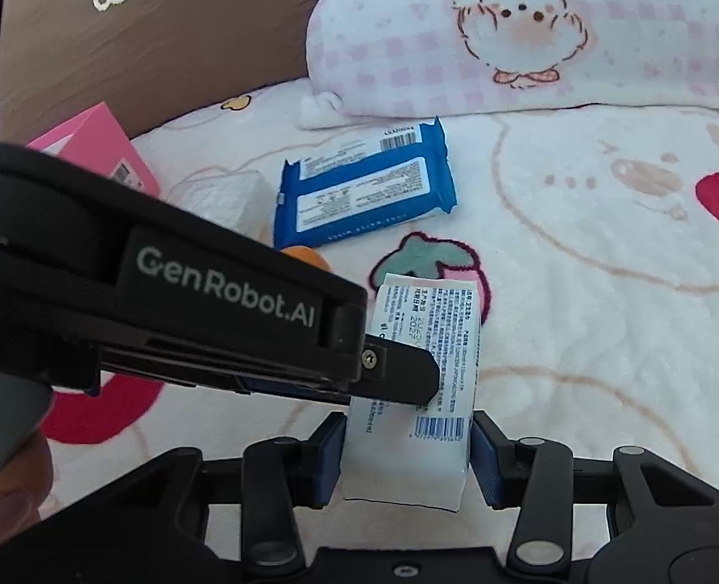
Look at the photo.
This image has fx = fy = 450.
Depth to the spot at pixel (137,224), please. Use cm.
5.4 cm
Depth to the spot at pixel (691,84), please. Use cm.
25.7 cm
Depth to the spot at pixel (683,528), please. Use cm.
5.0 cm
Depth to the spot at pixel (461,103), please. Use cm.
31.9 cm
